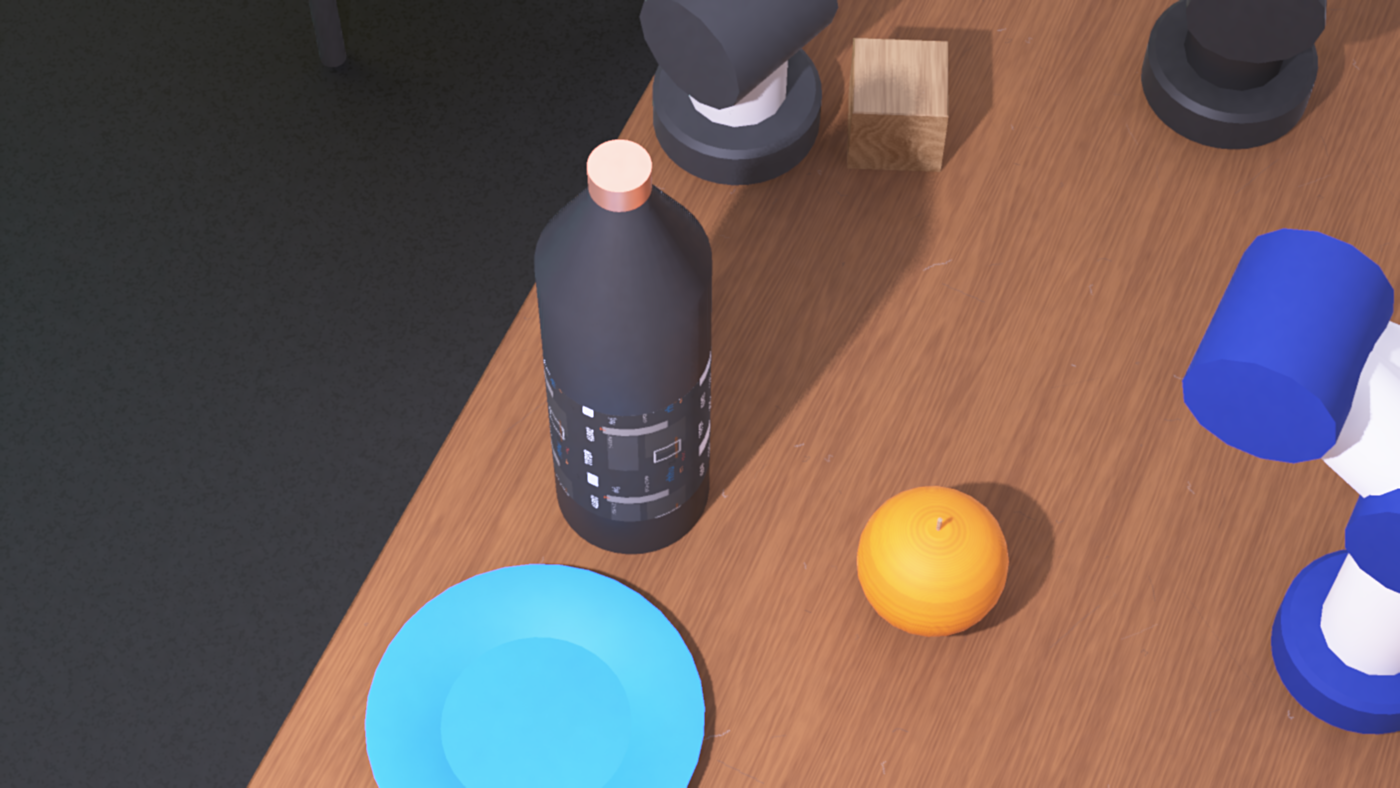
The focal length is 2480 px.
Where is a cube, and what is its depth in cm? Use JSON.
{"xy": [897, 104], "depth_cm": 149.2}
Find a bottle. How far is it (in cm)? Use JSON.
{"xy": [627, 356], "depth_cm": 121.8}
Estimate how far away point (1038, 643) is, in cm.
137.3
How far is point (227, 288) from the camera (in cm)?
249.5
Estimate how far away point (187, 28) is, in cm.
266.6
